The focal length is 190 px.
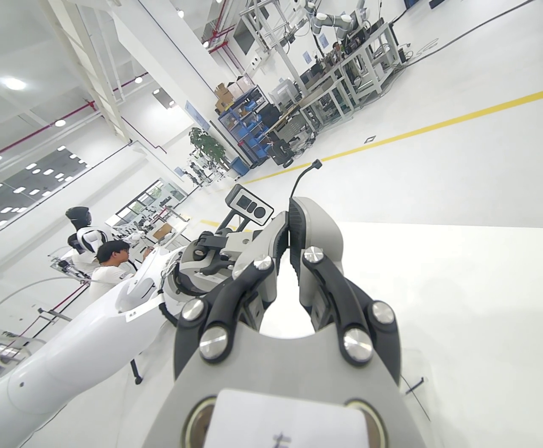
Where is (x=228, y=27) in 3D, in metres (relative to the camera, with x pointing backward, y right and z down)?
(-5.589, -1.775, -5.387)

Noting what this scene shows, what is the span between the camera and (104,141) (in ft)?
19.575

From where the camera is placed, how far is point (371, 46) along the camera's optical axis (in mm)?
3176

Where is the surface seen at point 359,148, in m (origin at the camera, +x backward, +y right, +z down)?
(-2.437, 0.927, -0.791)

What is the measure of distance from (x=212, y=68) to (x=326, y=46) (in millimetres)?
2896

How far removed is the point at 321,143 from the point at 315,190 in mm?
1479

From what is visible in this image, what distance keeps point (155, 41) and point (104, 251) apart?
477.2 centimetres

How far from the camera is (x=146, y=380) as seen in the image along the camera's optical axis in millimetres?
1729

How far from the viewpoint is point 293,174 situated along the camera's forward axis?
3306mm

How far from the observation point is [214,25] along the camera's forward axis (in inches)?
214.61

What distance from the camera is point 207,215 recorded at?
4570 millimetres

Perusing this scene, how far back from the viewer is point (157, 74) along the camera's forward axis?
445.0cm

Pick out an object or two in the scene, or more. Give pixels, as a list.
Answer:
- thin black zip tie (298, 180)

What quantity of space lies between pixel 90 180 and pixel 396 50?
821.5cm

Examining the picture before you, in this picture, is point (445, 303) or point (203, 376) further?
point (445, 303)

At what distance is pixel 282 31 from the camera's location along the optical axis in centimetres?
377.3

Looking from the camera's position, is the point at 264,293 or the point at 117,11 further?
the point at 117,11

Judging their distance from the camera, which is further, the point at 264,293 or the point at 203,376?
the point at 264,293
